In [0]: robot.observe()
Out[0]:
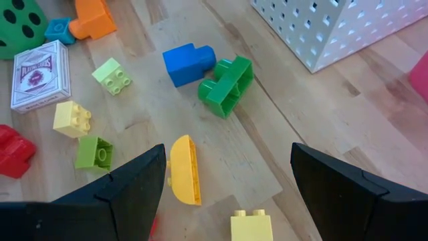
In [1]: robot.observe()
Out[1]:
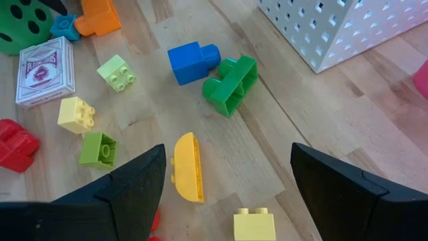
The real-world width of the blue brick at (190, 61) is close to 0.06 m.
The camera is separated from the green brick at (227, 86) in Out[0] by 0.23 m.
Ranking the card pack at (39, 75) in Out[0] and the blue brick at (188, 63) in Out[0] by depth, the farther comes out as the card pack.
